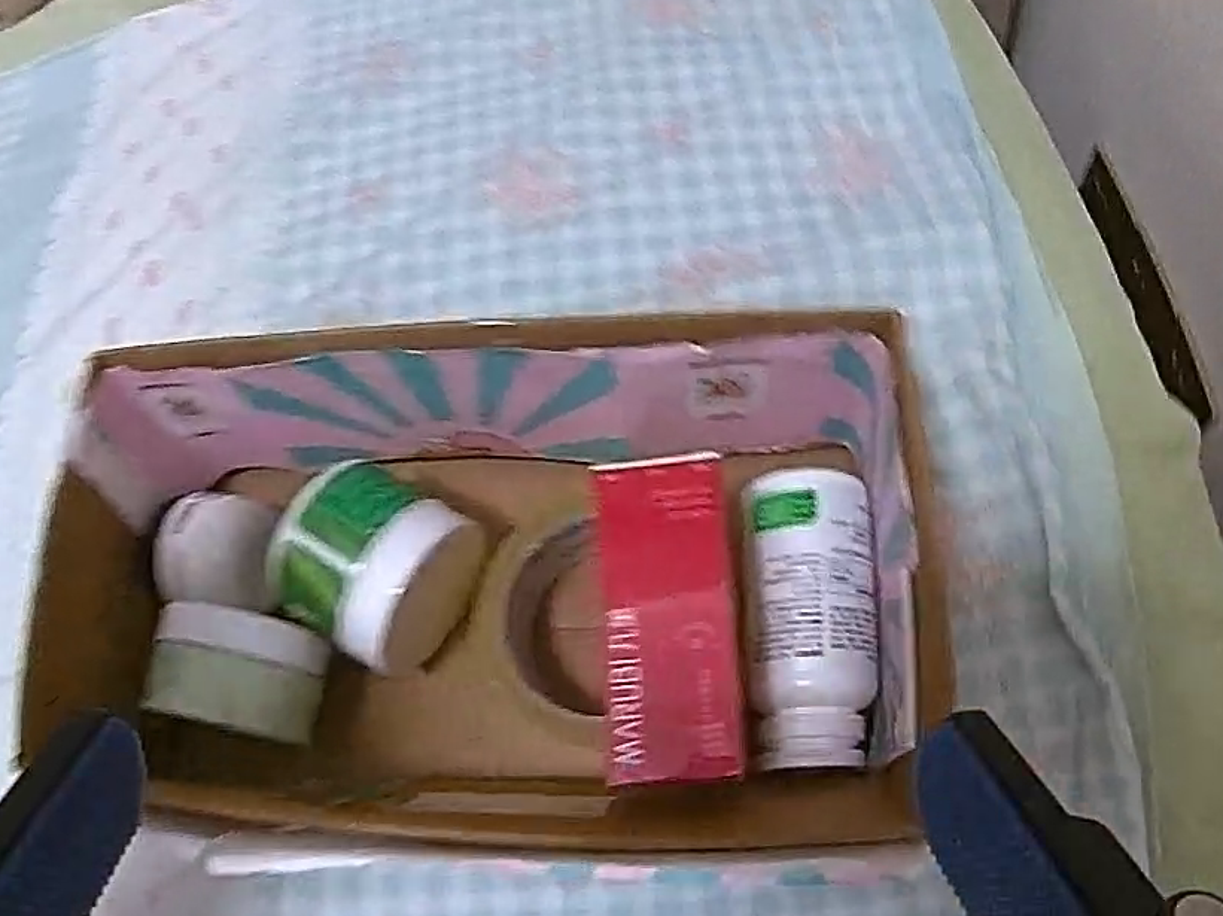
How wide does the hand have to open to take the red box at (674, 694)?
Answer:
The span of the red box at (674, 694) from edge to edge is 3.9 centimeters.
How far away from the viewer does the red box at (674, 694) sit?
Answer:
The red box at (674, 694) sits 25.5 centimeters from the camera.
